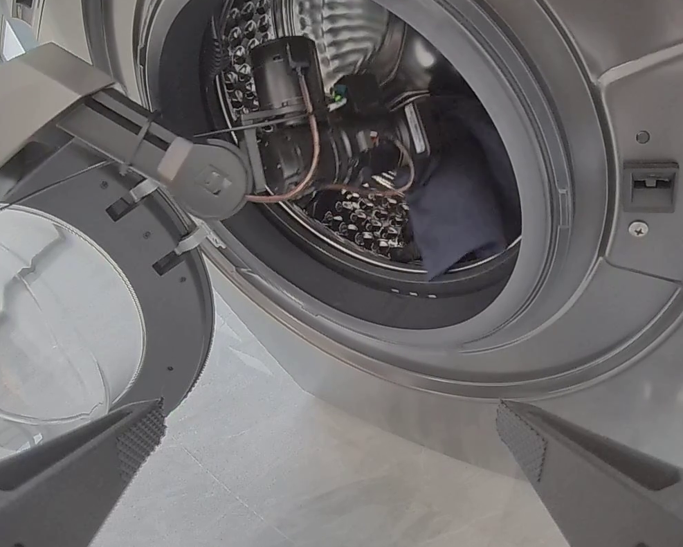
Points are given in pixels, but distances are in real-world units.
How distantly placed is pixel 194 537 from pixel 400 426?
43.3cm

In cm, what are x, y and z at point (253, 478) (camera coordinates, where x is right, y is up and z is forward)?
(-15.6, -38.2, 61.3)

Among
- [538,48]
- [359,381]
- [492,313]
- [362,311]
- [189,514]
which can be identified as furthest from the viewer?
[189,514]

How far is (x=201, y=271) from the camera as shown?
379mm

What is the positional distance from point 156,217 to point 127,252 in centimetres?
4.9

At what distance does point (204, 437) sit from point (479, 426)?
60.6 cm

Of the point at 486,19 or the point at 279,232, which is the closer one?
the point at 486,19

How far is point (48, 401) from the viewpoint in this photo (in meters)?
0.370

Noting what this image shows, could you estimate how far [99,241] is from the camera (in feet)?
1.042

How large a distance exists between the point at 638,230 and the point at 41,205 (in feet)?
1.473

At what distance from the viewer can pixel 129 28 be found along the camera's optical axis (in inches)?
7.82

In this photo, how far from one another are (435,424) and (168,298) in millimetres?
349

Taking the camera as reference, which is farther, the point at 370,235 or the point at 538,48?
the point at 370,235

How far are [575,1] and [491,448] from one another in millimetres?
454

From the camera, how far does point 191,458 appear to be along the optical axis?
70.0 cm

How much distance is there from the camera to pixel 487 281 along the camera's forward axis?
287 millimetres

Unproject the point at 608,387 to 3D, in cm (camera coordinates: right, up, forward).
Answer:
(17.6, -8.0, 20.5)

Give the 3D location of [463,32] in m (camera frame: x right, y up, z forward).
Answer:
(0.046, 0.086, 0.110)

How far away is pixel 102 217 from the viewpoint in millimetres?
310

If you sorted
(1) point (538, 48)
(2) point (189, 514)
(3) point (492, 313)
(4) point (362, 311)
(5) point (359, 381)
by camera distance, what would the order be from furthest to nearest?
(2) point (189, 514), (5) point (359, 381), (4) point (362, 311), (3) point (492, 313), (1) point (538, 48)

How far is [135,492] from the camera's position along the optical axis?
0.671m

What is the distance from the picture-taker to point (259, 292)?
434 mm

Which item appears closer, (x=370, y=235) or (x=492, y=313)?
(x=492, y=313)
